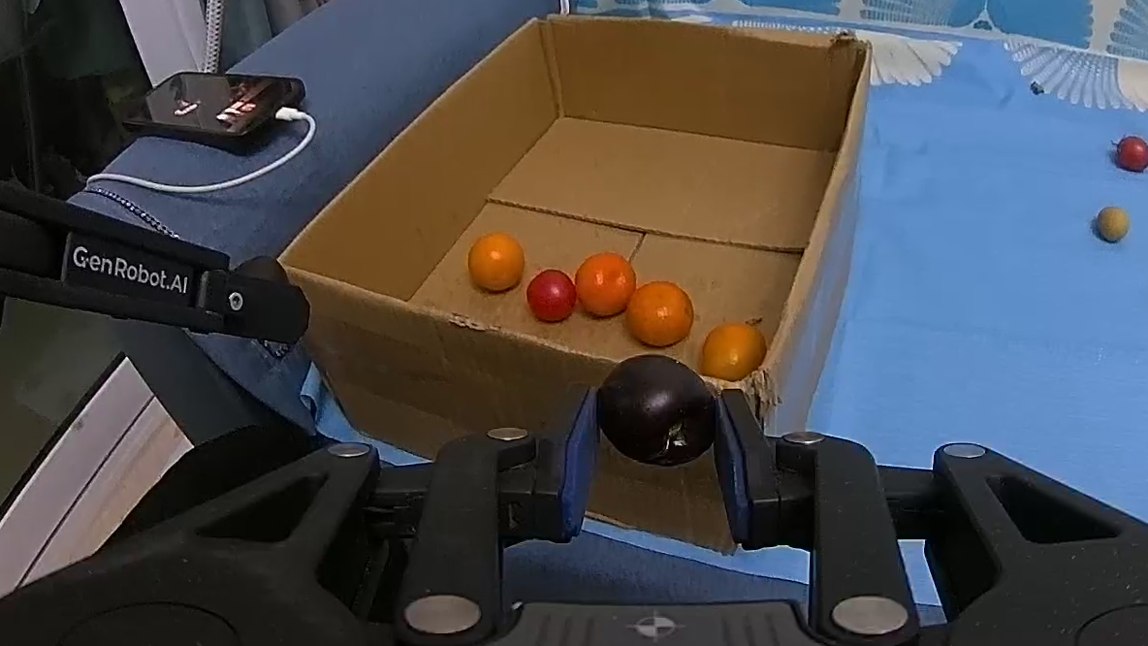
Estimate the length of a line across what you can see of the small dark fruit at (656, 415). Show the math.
Real size ≈ 2.2 cm
Opposite edges: (656, 354), (656, 465)
Size in pixels = 465 − 354 = 111 px
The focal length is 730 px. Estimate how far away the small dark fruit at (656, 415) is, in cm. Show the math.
Depth = focal length × real size / size in pixels = 730 × 2.2 / 111 = 14.5 cm
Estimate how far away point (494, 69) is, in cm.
55.8
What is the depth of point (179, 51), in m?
1.05
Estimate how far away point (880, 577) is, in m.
0.06
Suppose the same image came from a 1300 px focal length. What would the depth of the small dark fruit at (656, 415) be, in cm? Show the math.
Depth = focal length × real size / size in pixels = 1300 × 2.2 / 111 = 25.8 cm
